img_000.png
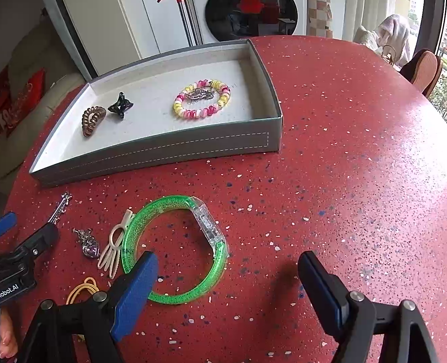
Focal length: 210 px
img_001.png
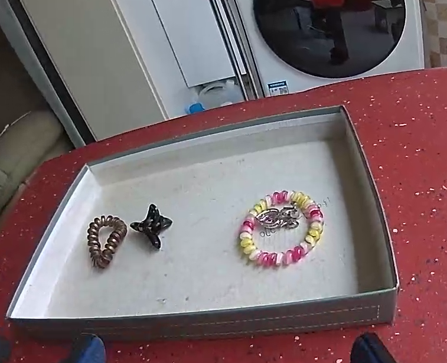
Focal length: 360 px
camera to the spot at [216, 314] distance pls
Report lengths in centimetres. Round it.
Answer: 20 centimetres.
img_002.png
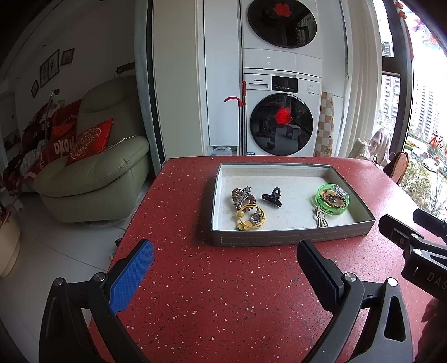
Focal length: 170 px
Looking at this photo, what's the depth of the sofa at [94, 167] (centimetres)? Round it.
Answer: 73 centimetres.
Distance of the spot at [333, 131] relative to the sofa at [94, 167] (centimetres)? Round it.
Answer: 173 centimetres.
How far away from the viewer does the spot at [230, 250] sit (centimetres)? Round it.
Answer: 25 centimetres.
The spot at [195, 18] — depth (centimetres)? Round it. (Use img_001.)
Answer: 117 centimetres.
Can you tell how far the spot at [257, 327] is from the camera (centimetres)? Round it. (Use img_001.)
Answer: 20 centimetres.
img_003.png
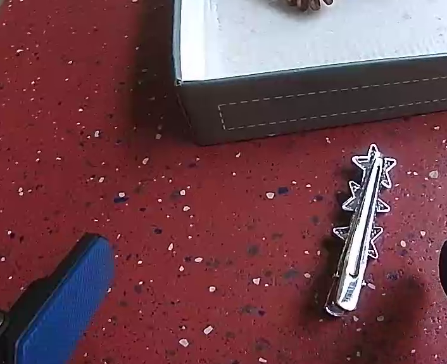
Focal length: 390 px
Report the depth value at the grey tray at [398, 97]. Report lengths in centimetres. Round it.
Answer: 13 centimetres.
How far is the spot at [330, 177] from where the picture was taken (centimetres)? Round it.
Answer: 14 centimetres.
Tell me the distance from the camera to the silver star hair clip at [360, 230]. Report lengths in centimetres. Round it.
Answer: 12 centimetres.
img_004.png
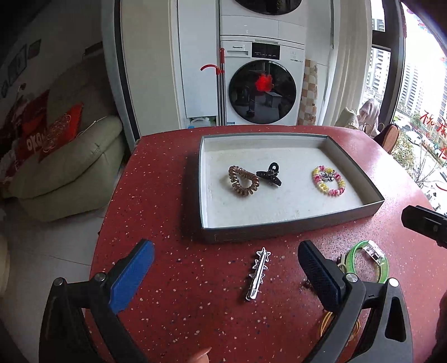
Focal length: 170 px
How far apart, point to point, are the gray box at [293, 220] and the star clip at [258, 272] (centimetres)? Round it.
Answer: 7 centimetres.
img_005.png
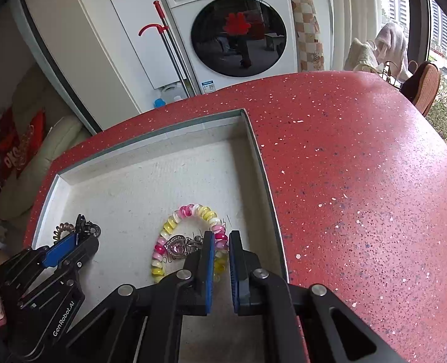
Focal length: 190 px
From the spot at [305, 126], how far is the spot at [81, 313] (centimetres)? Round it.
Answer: 32 centimetres.
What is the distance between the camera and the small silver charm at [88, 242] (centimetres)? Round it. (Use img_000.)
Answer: 14 centimetres.
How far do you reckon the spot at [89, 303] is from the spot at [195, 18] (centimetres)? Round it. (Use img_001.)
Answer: 111 centimetres.
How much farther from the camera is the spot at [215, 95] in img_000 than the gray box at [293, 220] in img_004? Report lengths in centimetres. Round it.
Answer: 5 centimetres.
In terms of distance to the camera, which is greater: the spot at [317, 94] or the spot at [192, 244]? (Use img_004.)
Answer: The spot at [317, 94].
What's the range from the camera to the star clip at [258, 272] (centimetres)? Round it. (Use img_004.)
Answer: 17 centimetres.
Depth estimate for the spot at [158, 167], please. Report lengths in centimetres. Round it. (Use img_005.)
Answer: 20 centimetres.
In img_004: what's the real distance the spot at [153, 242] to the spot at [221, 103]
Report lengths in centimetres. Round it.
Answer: 94 centimetres.
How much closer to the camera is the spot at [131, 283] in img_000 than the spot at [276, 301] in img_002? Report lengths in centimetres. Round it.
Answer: 9 centimetres.
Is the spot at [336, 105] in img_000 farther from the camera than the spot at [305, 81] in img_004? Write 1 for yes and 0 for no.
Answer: 0
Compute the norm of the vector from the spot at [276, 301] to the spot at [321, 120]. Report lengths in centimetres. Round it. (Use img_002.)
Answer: 142 centimetres.
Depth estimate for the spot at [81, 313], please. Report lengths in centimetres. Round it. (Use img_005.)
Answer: 12 centimetres.
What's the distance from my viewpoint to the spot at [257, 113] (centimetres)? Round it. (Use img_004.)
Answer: 117 centimetres.
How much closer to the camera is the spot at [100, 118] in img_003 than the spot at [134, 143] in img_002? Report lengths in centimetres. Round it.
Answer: 72 centimetres.
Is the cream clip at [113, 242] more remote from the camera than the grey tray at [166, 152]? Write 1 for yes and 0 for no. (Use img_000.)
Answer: 0
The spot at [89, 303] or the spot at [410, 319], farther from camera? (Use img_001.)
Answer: The spot at [89, 303].
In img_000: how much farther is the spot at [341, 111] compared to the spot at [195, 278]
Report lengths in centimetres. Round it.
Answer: 7 centimetres.
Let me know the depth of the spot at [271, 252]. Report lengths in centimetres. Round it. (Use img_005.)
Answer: 12 centimetres.
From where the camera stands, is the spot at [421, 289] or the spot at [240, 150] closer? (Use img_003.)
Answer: The spot at [421, 289].
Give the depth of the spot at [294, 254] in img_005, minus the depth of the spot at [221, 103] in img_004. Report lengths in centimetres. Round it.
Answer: -81 centimetres.
